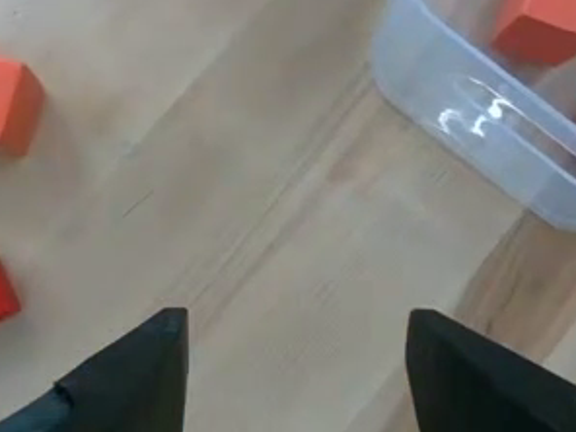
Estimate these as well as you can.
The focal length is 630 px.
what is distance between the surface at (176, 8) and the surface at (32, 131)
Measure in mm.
It comes to 76 millimetres.
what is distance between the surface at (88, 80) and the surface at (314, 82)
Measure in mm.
It comes to 91 millimetres.
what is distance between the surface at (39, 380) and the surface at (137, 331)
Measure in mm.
It comes to 166 millimetres.
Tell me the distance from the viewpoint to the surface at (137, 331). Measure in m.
The camera is 0.093 metres from the surface at (137, 331).
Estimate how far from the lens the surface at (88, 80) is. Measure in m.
It's roughly 0.248 metres from the lens.
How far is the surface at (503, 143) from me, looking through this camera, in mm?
Maybe 223 millimetres.
